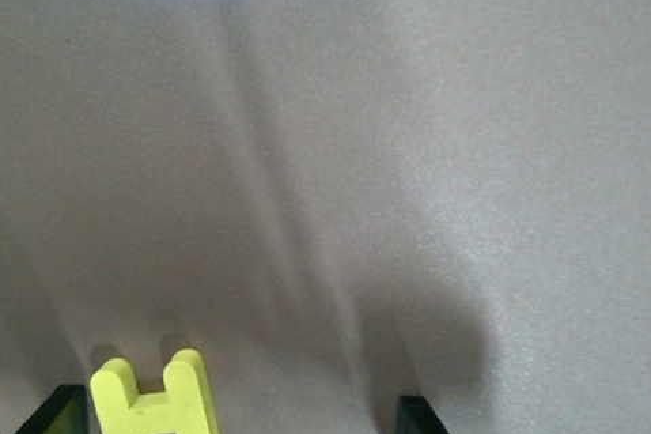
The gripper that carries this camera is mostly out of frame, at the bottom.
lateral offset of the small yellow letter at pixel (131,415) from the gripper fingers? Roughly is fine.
left: 28 mm

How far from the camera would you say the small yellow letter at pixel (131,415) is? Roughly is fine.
approx. 139 mm

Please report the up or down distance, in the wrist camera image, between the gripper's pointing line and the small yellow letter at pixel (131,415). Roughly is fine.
up: 12 mm

